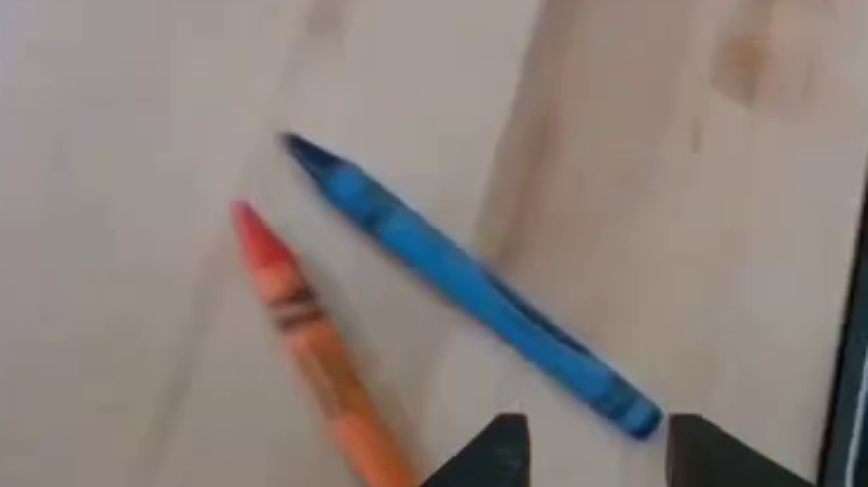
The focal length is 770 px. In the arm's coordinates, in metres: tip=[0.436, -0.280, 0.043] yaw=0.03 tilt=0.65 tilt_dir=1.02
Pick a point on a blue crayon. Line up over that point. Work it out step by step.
Blue crayon: at (415, 242)
Where the gripper would land: (501, 457)
Offset right in the image: about -0.020 m
Offset up in the image: about 0.040 m
Image right, in the arm's axes = (cos(yaw), sin(yaw)) = (cos(0.03), sin(0.03)) = (1.000, 0.030)
Image up, in the arm's axes = (-sin(yaw), cos(yaw)) = (-0.030, 1.000)
Move = offset right * image right + offset up * image up = -0.020 * (1.000, 0.030) + 0.040 * (-0.030, 1.000) = (-0.021, 0.039) m
Target = tip + move = (0.436, -0.280) + (-0.021, 0.039) = (0.415, -0.241) m
Distance to move = sqrt((-0.021)^2 + 0.039^2) = 0.044 m
Lined up already (within 0.02 m)? 0.044 >= 0.02, so no
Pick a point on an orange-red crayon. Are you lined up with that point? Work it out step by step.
Orange-red crayon: at (313, 339)
Where the gripper would land: (501, 457)
Offset right in the image: about -0.037 m
Offset up in the image: about 0.021 m
Image right, in the arm's axes = (cos(yaw), sin(yaw)) = (cos(0.03), sin(0.03)) = (1.000, 0.030)
Image up, in the arm's axes = (-sin(yaw), cos(yaw)) = (-0.030, 1.000)
Move = offset right * image right + offset up * image up = -0.037 * (1.000, 0.030) + 0.021 * (-0.030, 1.000) = (-0.038, 0.020) m
Target = tip + move = (0.436, -0.280) + (-0.038, 0.020) = (0.398, -0.260) m
Distance to move = sqrt((-0.038)^2 + 0.020^2) = 0.043 m
Lined up (within 0.02 m)? 0.043 >= 0.02, so no
